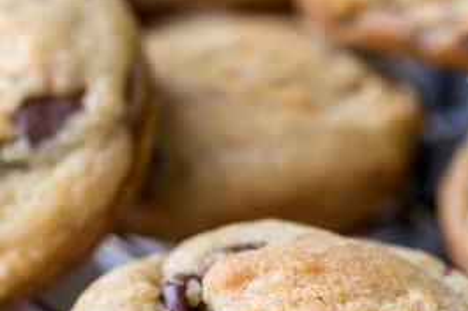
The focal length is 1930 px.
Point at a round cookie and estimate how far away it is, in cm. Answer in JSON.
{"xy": [267, 128], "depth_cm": 41.1}
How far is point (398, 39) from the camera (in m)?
0.41
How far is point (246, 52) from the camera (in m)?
0.43
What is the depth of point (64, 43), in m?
0.38
